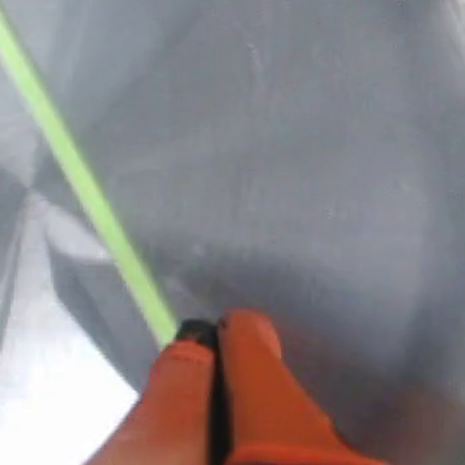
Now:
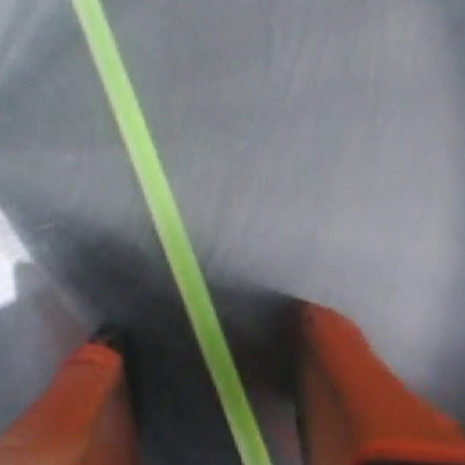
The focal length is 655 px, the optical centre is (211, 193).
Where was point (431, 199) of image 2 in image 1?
[399, 153]
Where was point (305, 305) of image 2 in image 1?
moved
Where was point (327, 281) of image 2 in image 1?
[326, 235]
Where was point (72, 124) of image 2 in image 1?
[111, 154]
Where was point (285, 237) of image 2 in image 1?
[287, 207]
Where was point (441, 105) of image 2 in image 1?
[394, 77]
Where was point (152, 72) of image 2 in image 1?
[163, 103]
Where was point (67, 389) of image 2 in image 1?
on the gripper
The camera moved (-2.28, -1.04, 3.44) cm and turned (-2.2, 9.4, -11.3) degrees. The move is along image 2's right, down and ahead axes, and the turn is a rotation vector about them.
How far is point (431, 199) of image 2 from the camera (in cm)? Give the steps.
Same point in image 1: (399, 153)
Lens distortion: small
With the camera's turn undone = (399, 153) rotated by (2.2, -9.4, 11.3) degrees = (294, 156)
Disparity in x = 294 - 431 = -137 px
Pixels from centre = 294 - 211 = 83 px
Depth = (focal length × move right - pixels from centre × move ahead) / disparity = (655 × (-2.28) - 83 × 3.44) / (-137) = (-1493.4 - 285.52) / (-137) = -1778.92 / (-137) = 13.0 cm
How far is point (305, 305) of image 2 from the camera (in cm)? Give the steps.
Same point in image 1: it moved, so can't triangulate
Estimated depth ≈ 12.3 cm
